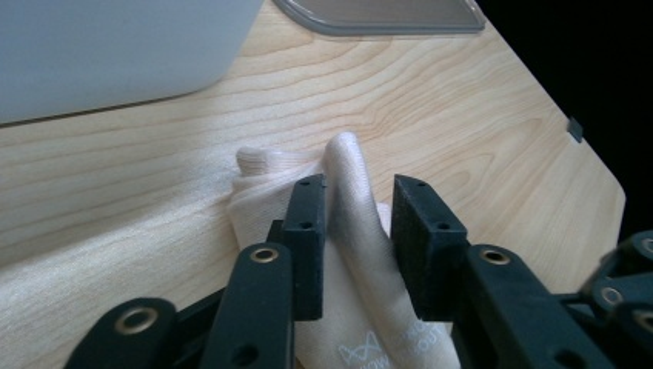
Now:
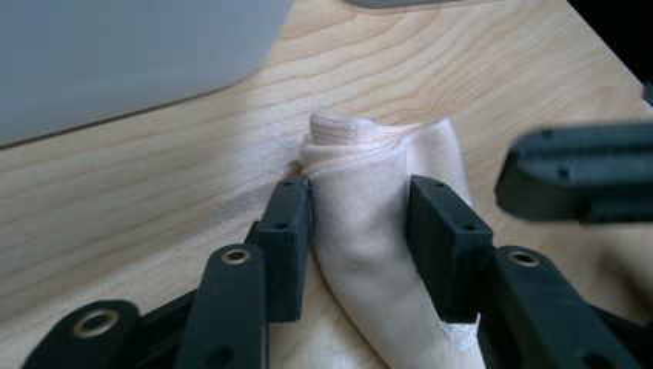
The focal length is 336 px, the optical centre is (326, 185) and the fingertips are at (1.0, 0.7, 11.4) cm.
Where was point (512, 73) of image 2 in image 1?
[453, 100]
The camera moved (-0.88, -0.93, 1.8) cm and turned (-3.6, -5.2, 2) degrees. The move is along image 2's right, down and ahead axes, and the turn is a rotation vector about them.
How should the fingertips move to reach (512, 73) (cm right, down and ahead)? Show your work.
In image 1: (453, 100)
Lens distortion: small
With the camera's turn undone = (453, 100) rotated by (3.6, 5.2, -2) degrees = (488, 68)
Shift in x = 488 - 512 = -24 px
Pixels from centre = 488 - 326 = 162 px
Depth = (focal length * move right - pixels from centre * move ahead) / shift = (336 * (-0.88) - 162 * 1.8) / (-24) = (-295.68 - 291.6) / (-24) = -587.28 / (-24) = 24.5 cm
Right of the camera ~ 13.7 cm
Down from the camera ~ -8.3 cm
From the fingertips = (right, down, depth) - fingertips = (13.7, -8.3, 24.5) - (1.0, 0.7, 11.4) = (12.7, -9.0, 13.1) cm
Would the fingertips close on that exact spot? no
